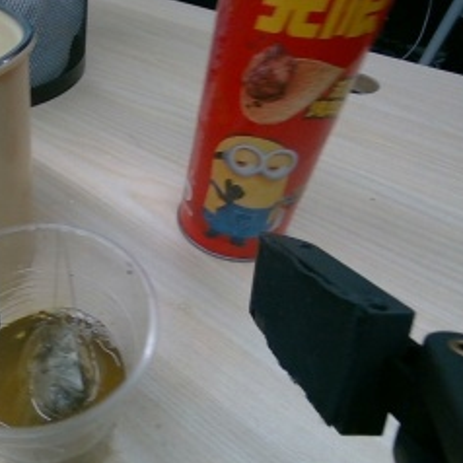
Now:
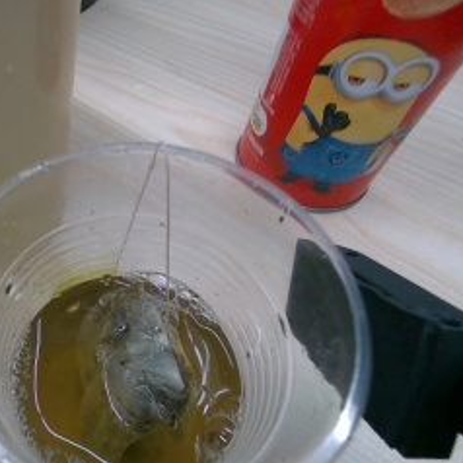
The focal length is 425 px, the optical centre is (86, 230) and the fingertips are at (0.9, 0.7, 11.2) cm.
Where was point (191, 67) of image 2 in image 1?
[150, 139]
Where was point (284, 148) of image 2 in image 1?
[204, 211]
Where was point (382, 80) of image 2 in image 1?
[258, 164]
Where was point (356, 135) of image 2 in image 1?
[252, 202]
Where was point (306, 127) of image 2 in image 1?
[215, 195]
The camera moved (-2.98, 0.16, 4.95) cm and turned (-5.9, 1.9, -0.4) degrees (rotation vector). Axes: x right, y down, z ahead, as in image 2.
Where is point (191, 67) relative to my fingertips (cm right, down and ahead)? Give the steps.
Match in image 1: (150, 139)
Lens distortion: small
Corrected for the turn = (150, 139) rotated by (5.9, -1.9, 0.4) degrees = (138, 93)
Shift in x = 138 - 191 = -53 px
Pixels from centre = 138 - 86 = 52 px
Depth = (focal length × move right - pixels from centre × move ahead) / shift = (425 × (-2.98) - 52 × 4.95) / (-53) = (-1266.5 - 257.4) / (-53) = -1523.9 / (-53) = 28.8 cm
Right of the camera = (x - centre x) × depth / focal length = (191 - 86) × 28.8 / 425 = 7.1 cm
Down from the camera = (y - centre y) × depth / focal length = (67 - 230) × 28.8 / 425 = -11.0 cm
Offset = (right, down, depth) - fingertips = (7.1, -11.0, 28.8) - (0.9, 0.7, 11.2) = (6.2, -11.7, 17.6) cm
Between the fingers? no
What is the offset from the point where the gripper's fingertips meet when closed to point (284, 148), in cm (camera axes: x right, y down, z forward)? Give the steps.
Match in image 1: (204, 211)
Lens distortion: small
Corrected for the turn = (204, 211) rotated by (5.9, -1.9, 0.4) degrees = (190, 168)
Shift in x = 190 - 284 = -94 px
Pixels from centre = 190 - 86 = 104 px
Depth = (focal length × move right - pixels from centre × move ahead) / shift = (425 × (-2.98) - 104 × 4.95) / (-94) = (-1266.5 - 514.8) / (-94) = -1781.3 / (-94) = 18.9 cm
Right of the camera = (x - centre x) × depth / focal length = (284 - 86) × 18.9 / 425 = 8.8 cm
Down from the camera = (y - centre y) × depth / focal length = (148 - 230) × 18.9 / 425 = -3.6 cm
Offset = (right, down, depth) - fingertips = (8.8, -3.6, 18.9) - (0.9, 0.7, 11.2) = (7.9, -4.3, 7.7) cm
Between the fingers? no
